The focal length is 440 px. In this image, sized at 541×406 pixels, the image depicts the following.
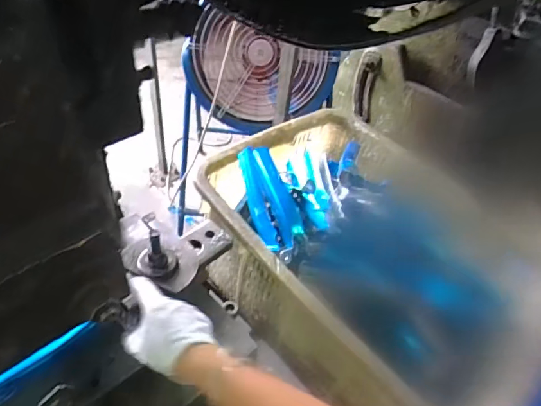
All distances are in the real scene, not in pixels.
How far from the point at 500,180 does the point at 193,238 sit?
4.300 feet

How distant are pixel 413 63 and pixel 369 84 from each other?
175 millimetres

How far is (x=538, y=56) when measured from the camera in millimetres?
1280

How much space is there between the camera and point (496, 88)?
1.382 metres

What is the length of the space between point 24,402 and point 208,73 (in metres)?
0.977

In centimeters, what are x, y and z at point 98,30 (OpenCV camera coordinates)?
(-12.8, -12.8, 32.4)

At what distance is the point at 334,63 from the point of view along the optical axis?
1.258m

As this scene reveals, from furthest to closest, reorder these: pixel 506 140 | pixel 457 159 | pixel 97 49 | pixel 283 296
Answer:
1. pixel 457 159
2. pixel 506 140
3. pixel 283 296
4. pixel 97 49

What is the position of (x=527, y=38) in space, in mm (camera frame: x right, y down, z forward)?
(743, -476, 1256)

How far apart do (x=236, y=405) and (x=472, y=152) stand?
1.416m

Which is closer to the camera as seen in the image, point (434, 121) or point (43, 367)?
point (43, 367)

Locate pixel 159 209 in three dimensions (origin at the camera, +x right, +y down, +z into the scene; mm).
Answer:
(-436, 24, 1711)

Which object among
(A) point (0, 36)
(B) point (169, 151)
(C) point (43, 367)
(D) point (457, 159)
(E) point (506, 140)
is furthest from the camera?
(B) point (169, 151)

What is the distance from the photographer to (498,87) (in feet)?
4.522

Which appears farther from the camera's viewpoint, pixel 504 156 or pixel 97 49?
pixel 504 156

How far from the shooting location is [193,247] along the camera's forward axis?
583 millimetres

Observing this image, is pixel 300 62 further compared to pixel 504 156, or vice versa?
pixel 504 156

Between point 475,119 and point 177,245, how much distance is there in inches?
48.31

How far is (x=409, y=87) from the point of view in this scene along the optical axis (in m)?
1.529

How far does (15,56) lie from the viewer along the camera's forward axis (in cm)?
23.5

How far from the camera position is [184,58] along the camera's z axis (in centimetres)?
124.8

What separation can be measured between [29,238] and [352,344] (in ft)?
1.395

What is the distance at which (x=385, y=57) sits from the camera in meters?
1.550
